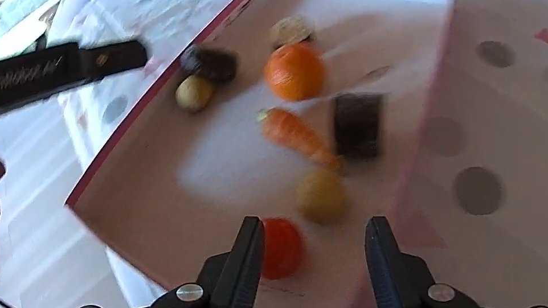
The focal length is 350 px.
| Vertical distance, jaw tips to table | 2 inches. |
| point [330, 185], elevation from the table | 1 inch. |
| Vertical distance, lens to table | 7 inches. |
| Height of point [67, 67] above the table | 5 inches. |
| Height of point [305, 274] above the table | 0 inches. |
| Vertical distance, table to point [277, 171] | 0 inches. |
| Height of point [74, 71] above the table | 4 inches. |
